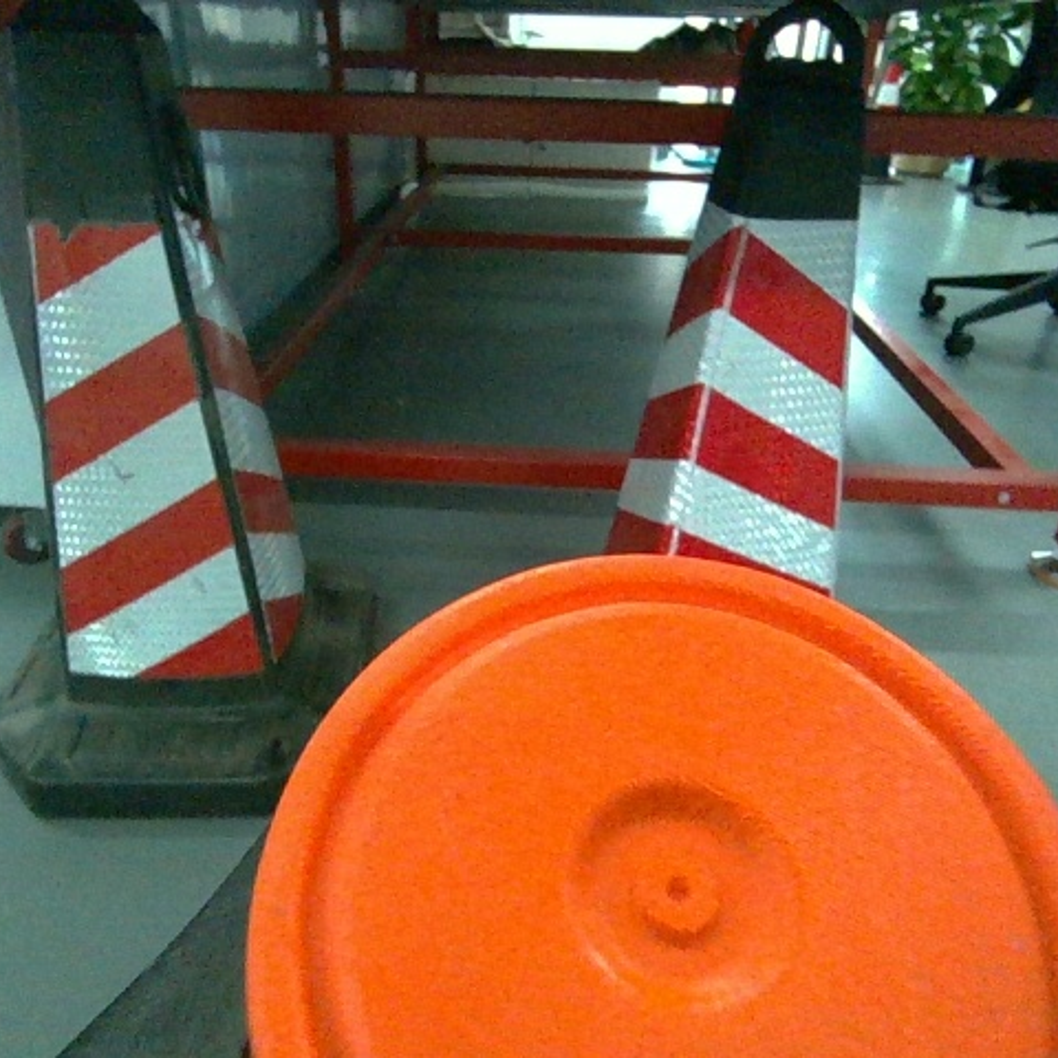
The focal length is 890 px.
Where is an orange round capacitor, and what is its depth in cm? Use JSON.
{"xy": [682, 849], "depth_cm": 7.3}
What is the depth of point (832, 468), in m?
0.793
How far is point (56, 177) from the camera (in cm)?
65.1
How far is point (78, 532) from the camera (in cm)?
76.4
